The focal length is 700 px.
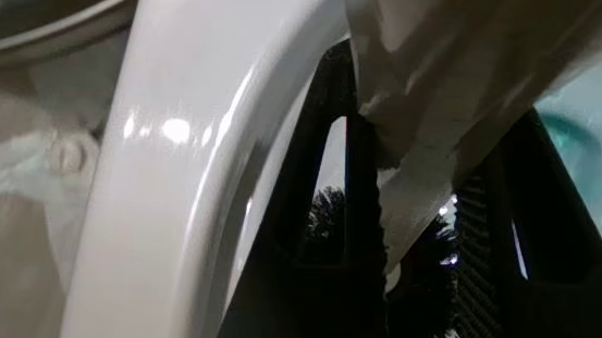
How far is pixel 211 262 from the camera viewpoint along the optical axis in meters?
0.26

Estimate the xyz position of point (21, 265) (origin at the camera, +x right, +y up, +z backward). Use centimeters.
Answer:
(-25.8, -8.8, -67.5)

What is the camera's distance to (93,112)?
570 mm

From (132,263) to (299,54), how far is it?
0.317 ft

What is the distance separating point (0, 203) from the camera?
26.89 inches

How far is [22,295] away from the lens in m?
0.67

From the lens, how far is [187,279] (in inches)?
9.84

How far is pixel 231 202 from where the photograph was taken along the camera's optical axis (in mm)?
267

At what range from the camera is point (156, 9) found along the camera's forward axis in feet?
0.84

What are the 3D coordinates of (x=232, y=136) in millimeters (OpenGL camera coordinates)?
(-24, 12, -253)

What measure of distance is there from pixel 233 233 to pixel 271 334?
0.20 meters

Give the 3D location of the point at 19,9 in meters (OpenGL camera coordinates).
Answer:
(-0.161, 0.092, -0.403)

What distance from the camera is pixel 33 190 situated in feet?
2.22

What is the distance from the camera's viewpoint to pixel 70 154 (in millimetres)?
665

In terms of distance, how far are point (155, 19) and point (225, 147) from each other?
55mm
